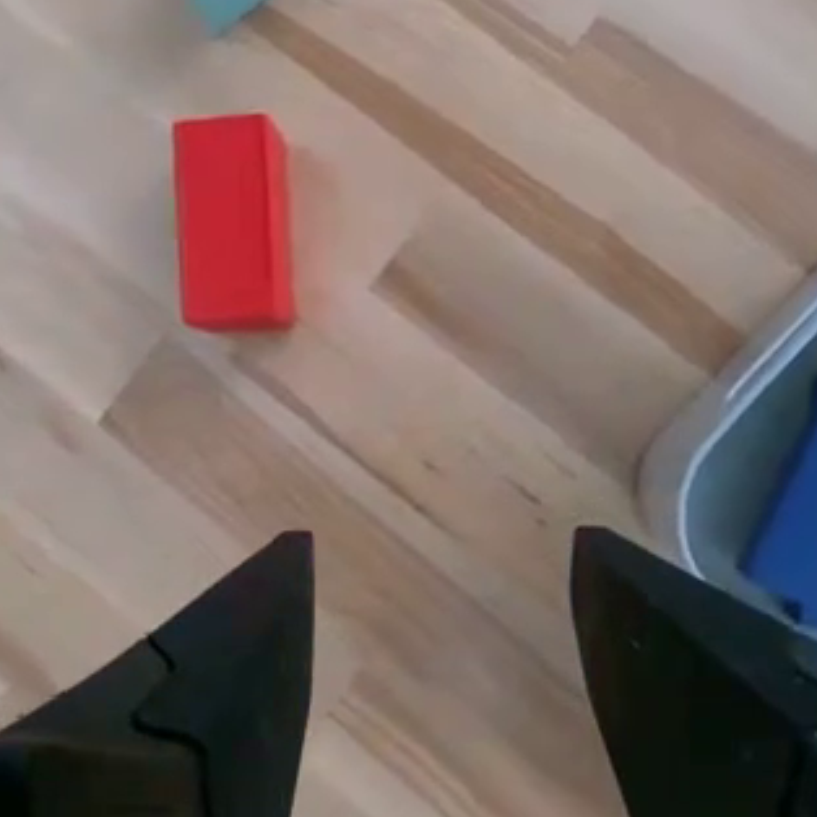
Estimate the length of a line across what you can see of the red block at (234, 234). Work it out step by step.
Real span ≈ 6.2 cm
Endpoints: (227, 119), (240, 329)
Apparent span = √((240 − 227)² + (329 − 119)²) = 210 px
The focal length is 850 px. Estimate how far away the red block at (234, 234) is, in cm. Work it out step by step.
Distance from the camera = focal length × real span / apparent span = 850 × 6.2 / 210 = 25.1 cm
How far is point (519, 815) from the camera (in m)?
0.271
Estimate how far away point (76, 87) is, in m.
0.284
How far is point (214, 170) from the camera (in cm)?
24.8
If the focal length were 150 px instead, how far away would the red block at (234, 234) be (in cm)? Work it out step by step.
Distance from the camera = focal length × real span / apparent span = 150 × 6.2 / 210 = 4.4 cm
